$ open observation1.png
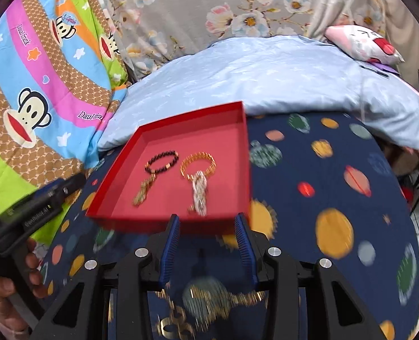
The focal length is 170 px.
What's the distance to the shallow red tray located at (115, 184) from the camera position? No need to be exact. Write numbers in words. eleven inches
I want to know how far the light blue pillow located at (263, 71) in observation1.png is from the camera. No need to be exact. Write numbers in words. eighteen inches
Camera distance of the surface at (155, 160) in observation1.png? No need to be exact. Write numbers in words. thirteen inches
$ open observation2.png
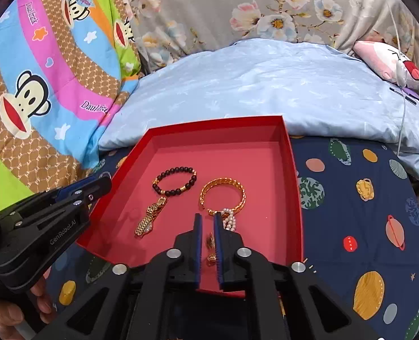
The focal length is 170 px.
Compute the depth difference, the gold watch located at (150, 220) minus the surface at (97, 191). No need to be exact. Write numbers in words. three inches
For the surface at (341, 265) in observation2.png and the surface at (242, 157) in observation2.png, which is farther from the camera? the surface at (242, 157) in observation2.png
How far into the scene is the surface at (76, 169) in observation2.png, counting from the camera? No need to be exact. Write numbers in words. thirteen inches
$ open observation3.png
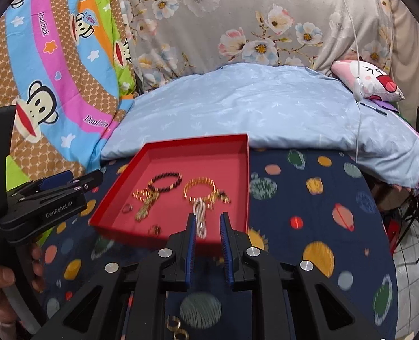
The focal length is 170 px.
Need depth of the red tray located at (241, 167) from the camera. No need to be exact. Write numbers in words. thirteen inches
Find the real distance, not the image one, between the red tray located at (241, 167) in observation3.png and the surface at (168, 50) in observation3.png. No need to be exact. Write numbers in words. thirty-nine inches
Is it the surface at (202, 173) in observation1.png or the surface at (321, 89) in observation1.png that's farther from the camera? the surface at (321, 89) in observation1.png
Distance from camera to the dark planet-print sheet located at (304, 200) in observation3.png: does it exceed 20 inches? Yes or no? no
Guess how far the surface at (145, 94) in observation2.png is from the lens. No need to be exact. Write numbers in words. twenty-two inches
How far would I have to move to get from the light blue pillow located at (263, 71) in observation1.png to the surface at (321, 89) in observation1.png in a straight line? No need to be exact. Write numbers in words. nine inches
